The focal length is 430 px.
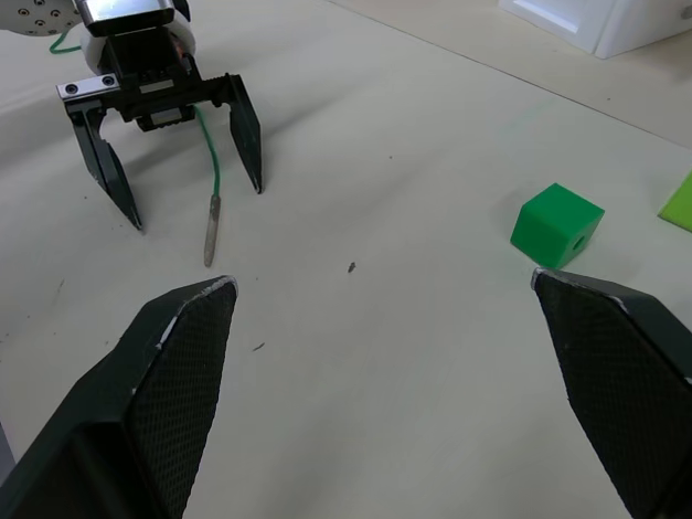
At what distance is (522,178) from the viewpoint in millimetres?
279

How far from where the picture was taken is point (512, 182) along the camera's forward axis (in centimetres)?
27.6

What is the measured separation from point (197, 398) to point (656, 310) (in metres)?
0.079

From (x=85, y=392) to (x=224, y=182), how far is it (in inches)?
9.41

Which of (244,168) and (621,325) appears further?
(244,168)

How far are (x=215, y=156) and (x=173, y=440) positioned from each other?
0.261 meters

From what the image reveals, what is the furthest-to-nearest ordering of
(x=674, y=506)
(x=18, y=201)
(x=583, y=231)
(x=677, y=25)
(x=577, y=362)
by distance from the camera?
(x=677, y=25) > (x=18, y=201) > (x=583, y=231) > (x=577, y=362) > (x=674, y=506)

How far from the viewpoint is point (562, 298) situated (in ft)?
0.295

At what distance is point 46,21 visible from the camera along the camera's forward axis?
0.286m

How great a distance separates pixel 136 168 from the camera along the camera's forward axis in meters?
0.303

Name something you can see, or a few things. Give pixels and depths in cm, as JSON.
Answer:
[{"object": "dark green block", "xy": [556, 224], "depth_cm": 21.5}]

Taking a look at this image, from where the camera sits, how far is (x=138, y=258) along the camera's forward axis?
0.250m

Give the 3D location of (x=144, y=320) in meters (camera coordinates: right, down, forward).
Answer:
(-0.033, 0.010, 0.070)

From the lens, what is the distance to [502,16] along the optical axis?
463mm

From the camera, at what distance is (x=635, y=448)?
0.226 ft

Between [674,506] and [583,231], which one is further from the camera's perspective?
[583,231]

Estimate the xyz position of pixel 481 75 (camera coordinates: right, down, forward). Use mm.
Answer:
(120, -163, 379)

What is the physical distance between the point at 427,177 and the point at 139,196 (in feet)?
0.625
